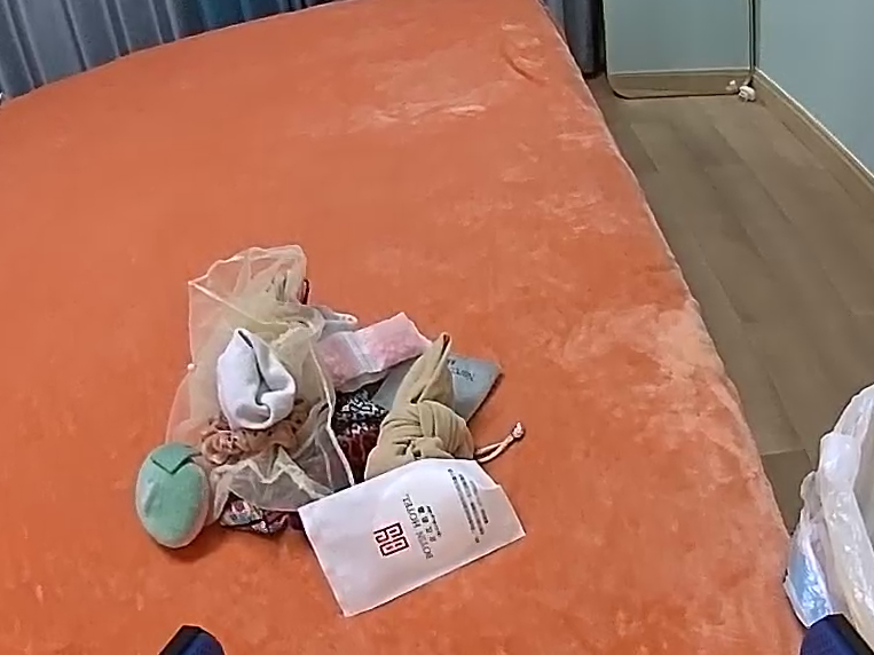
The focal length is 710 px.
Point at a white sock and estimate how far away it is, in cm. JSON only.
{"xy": [262, 380], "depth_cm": 41.9}
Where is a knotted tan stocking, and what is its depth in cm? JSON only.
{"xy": [418, 427], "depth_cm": 41.0}
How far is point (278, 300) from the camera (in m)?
0.444
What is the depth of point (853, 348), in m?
1.187
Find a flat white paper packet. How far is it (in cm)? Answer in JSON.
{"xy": [407, 536], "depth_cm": 37.7}
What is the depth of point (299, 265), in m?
0.453
